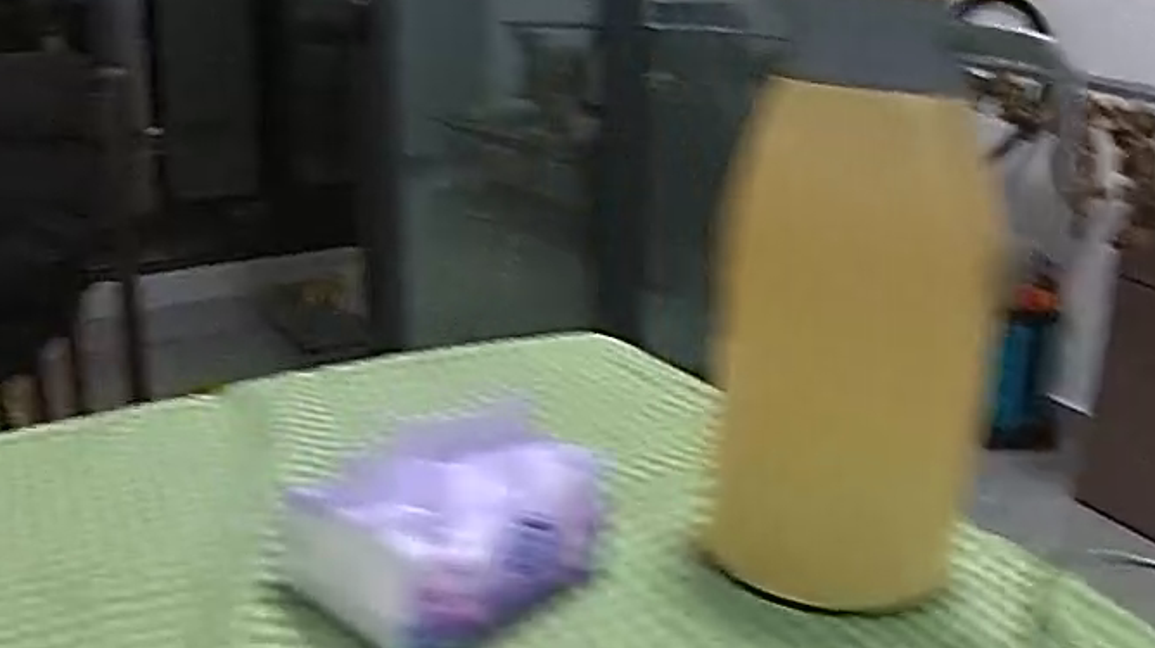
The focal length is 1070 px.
- width of the purple tissue pack less than 4.7 centimeters? Return JSON.
- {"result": false}
- relative to the purple tissue pack, is the yellow jug down or up in the photo
Return JSON.
- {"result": "up"}
- Horizontal direction for moving the purple tissue pack to the yellow jug? (left/right)
Return JSON.
- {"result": "right"}
